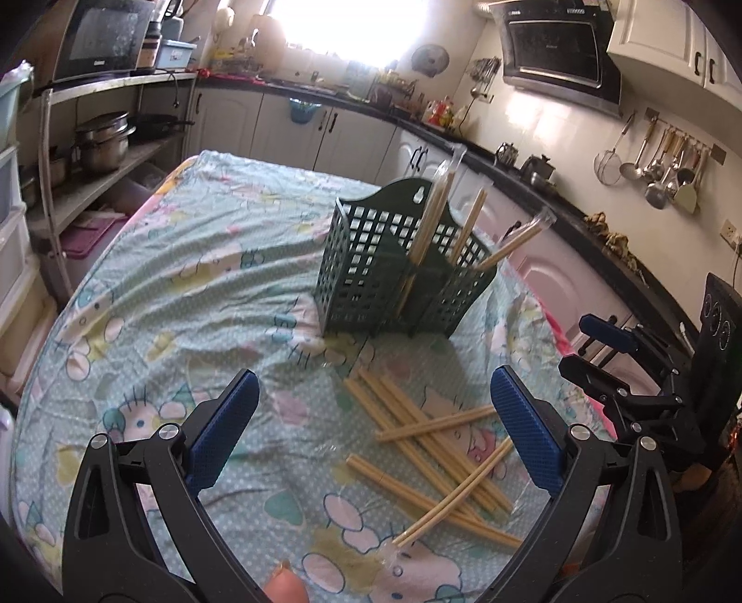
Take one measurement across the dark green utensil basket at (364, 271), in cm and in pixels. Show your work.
Actual span ≈ 17.1 cm
Edges: (404, 331), (407, 178)
Apparent span = √((407 - 404)² + (331 - 178)²) = 153 px
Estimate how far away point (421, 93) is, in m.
1.790
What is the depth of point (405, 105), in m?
1.811
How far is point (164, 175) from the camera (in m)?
1.018
